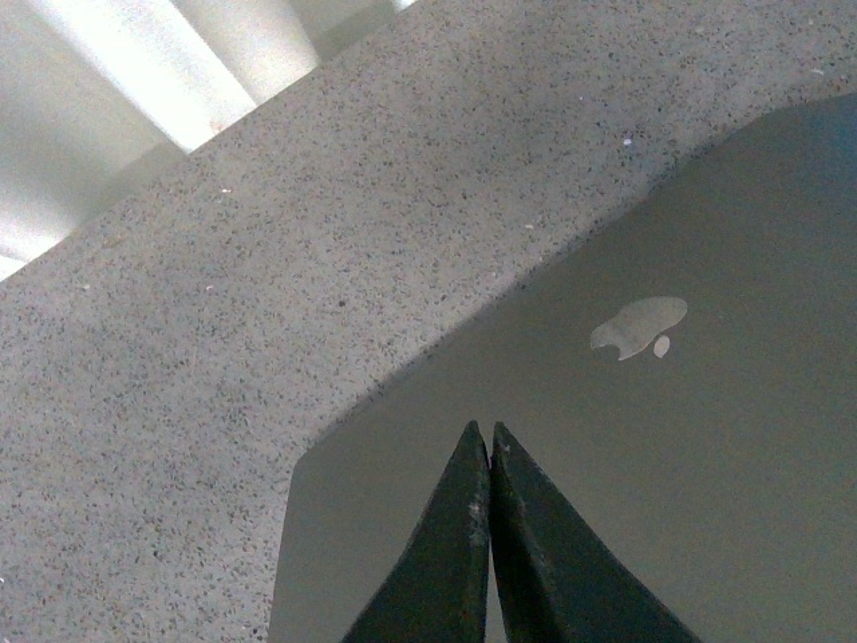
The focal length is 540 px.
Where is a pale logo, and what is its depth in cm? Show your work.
Pixel: (639, 327)
Opposite edges: (592, 333), (676, 324)
Size in the image = √((676 − 592)² + (333 − 324)²) = 84 px
True size ≈ 3.9 cm
Depth = focal length × true size ÷ size in the image = 540 × 3.9 ÷ 84 = 25.1 cm
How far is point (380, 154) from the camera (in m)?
0.33
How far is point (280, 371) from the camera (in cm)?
29.9
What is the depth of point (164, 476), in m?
0.29
